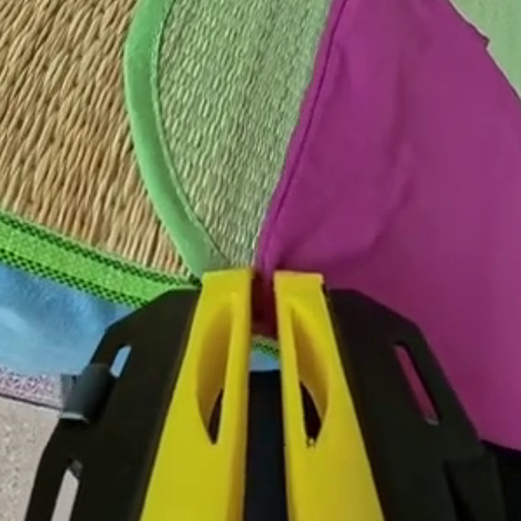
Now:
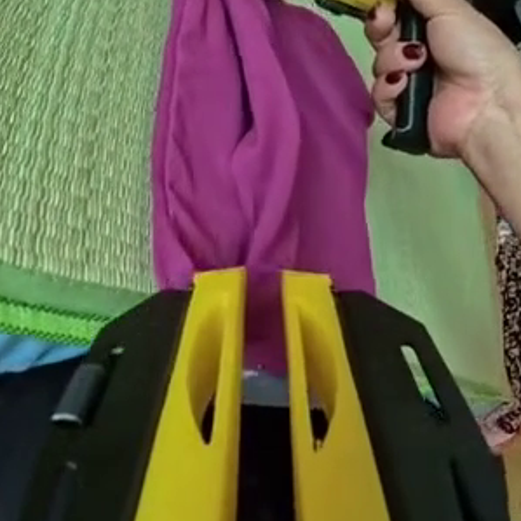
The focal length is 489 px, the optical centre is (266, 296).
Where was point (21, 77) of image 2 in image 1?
[280, 117]
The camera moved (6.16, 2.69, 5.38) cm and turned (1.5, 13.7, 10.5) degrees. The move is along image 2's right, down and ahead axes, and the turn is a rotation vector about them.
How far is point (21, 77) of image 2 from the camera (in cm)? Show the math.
Match in image 1: (280, 117)
Lens distortion: too large to triangulate
Depth ≈ 25.8 cm
